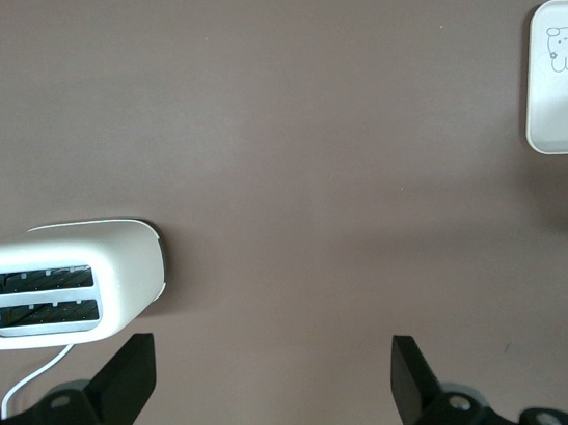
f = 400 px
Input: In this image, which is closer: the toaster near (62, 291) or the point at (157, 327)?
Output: the toaster near (62, 291)
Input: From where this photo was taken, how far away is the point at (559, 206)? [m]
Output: 0.601 metres
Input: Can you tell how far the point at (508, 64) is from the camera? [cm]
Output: 57.6 centimetres
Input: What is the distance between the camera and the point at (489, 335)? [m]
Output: 0.632 metres
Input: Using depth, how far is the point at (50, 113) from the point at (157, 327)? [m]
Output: 0.365 metres
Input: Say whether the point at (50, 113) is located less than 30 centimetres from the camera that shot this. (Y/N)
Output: N
